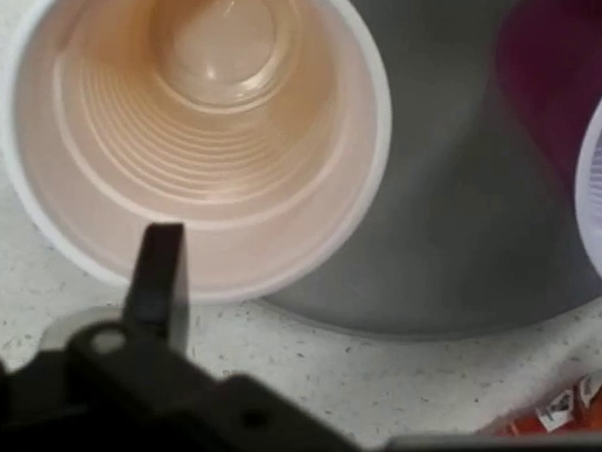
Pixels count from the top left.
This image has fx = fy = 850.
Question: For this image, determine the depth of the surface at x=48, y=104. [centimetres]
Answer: 21.0cm.

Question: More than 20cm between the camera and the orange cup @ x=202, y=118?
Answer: Yes.

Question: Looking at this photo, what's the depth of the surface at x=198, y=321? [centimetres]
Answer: 35.9cm.

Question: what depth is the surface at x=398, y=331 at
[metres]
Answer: 0.363m.

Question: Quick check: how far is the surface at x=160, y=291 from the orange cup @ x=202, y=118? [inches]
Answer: 6.7in.

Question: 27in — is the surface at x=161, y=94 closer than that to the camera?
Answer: Yes.

